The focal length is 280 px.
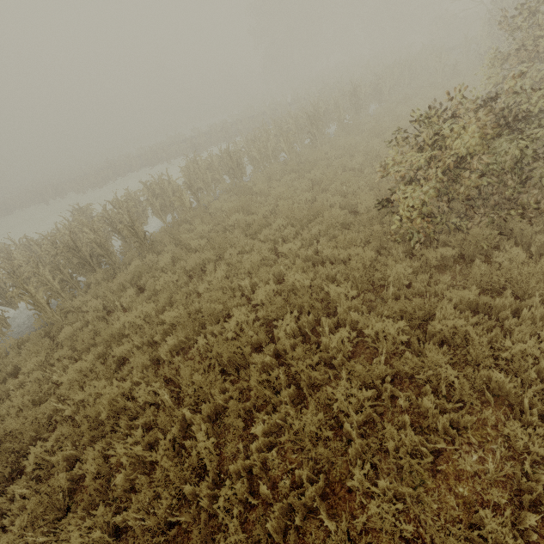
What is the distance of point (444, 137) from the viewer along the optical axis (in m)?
5.03

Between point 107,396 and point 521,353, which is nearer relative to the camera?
point 521,353

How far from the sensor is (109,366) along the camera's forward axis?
5.56 metres

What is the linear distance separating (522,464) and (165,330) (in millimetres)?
6126

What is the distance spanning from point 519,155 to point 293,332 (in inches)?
186

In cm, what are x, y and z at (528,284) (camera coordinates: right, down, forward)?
(383, 19, 412)

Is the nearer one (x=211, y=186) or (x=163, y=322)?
(x=163, y=322)

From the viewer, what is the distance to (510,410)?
330 centimetres

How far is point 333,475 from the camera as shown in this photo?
334 centimetres

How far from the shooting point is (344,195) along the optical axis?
8967 mm

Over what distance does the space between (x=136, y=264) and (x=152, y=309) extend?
298 centimetres

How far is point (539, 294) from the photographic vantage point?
4.13 meters

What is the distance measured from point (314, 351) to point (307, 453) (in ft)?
5.06

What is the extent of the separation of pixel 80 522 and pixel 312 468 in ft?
10.1

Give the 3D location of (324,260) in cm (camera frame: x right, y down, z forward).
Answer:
(123, -27, 648)

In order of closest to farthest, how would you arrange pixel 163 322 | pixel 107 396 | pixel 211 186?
1. pixel 107 396
2. pixel 163 322
3. pixel 211 186

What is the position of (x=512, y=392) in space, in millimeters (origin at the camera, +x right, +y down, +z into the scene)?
(2845, 1421, 3255)

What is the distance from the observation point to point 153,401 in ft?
15.9

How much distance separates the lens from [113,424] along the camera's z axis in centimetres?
459

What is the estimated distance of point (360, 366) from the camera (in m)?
3.70

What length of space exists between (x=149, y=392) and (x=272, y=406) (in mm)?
2240

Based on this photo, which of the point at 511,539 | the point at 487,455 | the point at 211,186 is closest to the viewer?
the point at 511,539

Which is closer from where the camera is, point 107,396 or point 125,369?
point 107,396
